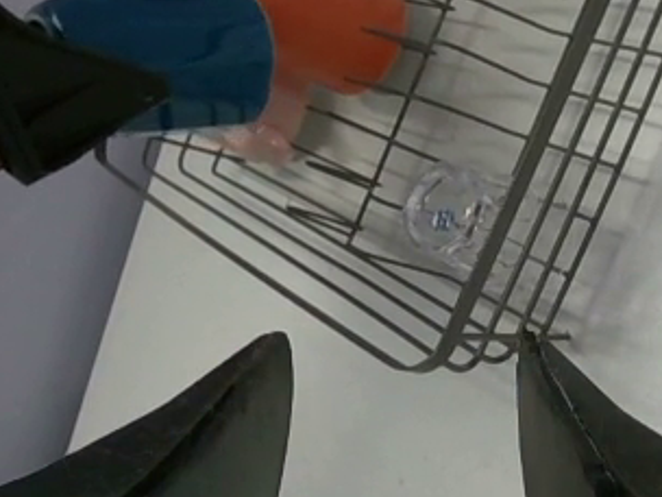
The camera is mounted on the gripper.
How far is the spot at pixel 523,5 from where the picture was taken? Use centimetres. 52.2 cm
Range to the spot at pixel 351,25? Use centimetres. 54.3 cm
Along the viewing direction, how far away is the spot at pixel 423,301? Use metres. 0.531 m
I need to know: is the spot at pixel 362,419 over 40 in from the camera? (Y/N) N
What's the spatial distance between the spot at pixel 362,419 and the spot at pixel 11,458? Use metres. 0.449 m
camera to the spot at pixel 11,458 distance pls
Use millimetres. 848 mm
